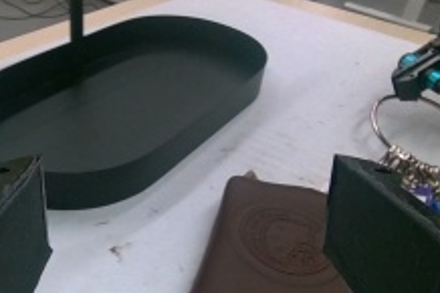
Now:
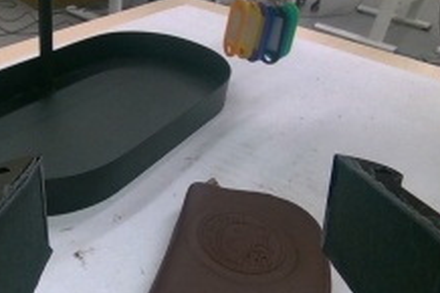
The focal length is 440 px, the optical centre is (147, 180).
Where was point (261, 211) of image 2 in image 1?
[305, 207]
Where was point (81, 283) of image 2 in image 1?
[119, 280]
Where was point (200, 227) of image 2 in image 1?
[242, 224]
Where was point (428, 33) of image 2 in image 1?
out of view
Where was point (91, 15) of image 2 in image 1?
out of view
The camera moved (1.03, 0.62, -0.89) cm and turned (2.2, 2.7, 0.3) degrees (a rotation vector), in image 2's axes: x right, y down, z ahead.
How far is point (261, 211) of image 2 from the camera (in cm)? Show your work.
Match in image 1: (305, 207)
Lens distortion: small
Without the rotation = (305, 207) rotated by (-2.2, -2.7, -0.3) degrees = (283, 223)
Shift in x = 283 - 261 = 22 px
Pixels from centre = 283 - 147 = 136 px
Depth = (focal length * move right - pixels from centre * move ahead) / shift = (440 * 1.03 - 136 * (-0.89)) / 22 = (453.2 - (-121.04)) / 22 = 574.24 / 22 = 26.1 cm
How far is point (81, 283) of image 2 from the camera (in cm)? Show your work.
Match in image 1: (119, 280)
Lens distortion: small
Without the rotation = (119, 280) rotated by (-2.2, -2.7, -0.3) degrees = (98, 299)
Shift in x = 98 - 81 = 17 px
Pixels from centre = 98 - 147 = -49 px
Depth = (focal length * move right - pixels from centre * move ahead) / shift = (440 * 1.03 - (-49) * (-0.89)) / 17 = (453.2 - 43.61) / 17 = 409.59 / 17 = 24.1 cm
